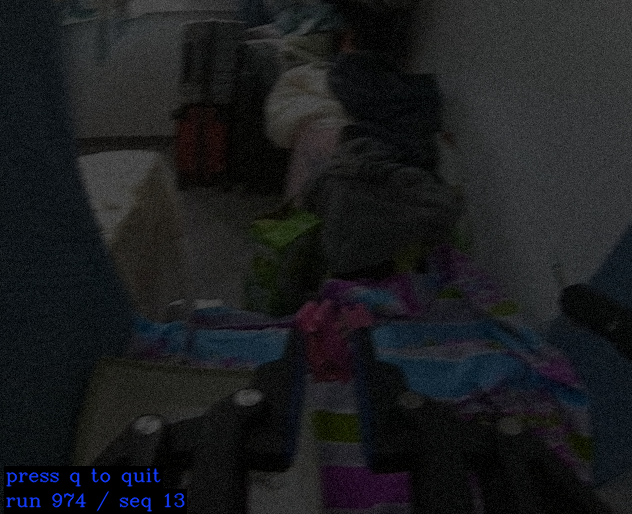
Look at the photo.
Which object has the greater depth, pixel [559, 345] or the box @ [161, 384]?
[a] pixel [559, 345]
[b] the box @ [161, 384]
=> [a] pixel [559, 345]
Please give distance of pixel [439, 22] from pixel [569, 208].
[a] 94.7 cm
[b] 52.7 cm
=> [a] 94.7 cm
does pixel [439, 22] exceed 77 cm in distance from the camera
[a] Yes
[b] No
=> [a] Yes
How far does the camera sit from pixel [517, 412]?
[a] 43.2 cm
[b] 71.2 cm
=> [a] 43.2 cm
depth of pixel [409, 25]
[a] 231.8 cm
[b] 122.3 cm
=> [b] 122.3 cm
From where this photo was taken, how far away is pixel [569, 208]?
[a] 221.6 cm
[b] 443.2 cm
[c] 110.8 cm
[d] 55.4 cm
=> [d] 55.4 cm
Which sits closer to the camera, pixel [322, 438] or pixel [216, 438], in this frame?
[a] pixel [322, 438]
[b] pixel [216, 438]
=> [b] pixel [216, 438]
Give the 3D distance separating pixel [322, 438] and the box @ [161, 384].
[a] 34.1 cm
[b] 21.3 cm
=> [b] 21.3 cm
